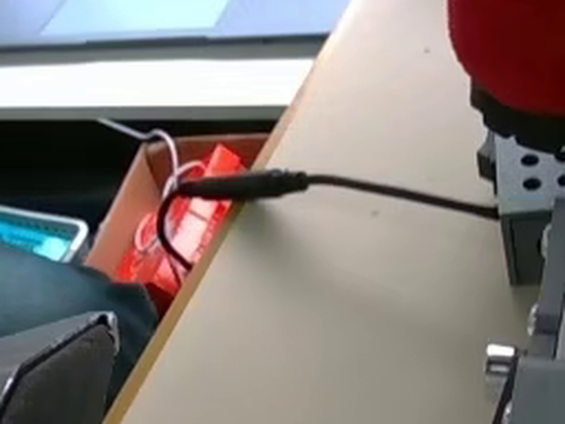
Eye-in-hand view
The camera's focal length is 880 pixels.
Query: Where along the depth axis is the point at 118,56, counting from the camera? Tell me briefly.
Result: Depth: 58.0 cm.
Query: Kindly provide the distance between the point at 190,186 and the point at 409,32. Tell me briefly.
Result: About 11.1 cm, straight-line.
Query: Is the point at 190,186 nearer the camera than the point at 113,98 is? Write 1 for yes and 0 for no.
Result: 1
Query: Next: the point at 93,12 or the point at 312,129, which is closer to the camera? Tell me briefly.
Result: The point at 312,129, I think.
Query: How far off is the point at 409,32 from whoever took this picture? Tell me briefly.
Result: 36.4 cm.
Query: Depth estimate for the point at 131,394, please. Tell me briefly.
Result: It's roughly 28.7 cm from the lens.
